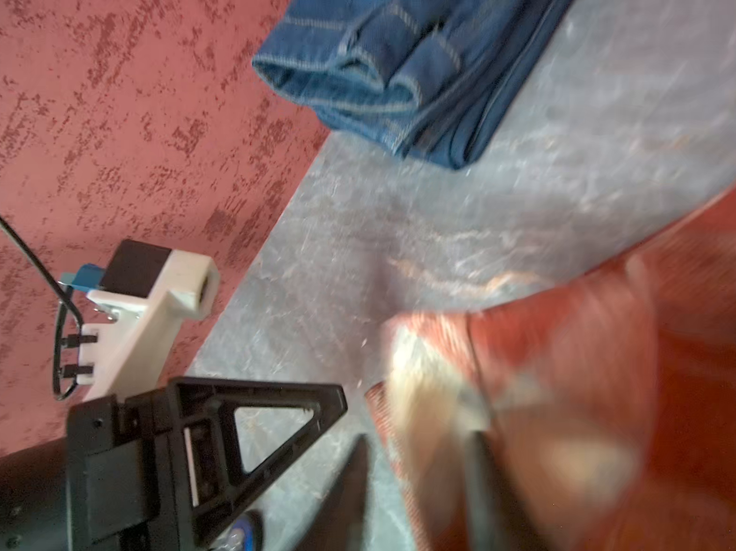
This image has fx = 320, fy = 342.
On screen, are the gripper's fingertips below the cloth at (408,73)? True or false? True
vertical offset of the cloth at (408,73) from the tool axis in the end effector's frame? Up: 10.3 centimeters
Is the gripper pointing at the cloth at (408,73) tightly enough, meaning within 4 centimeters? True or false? False
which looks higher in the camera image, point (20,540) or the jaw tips The jaw tips
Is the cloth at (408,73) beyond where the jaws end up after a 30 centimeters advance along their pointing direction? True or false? False
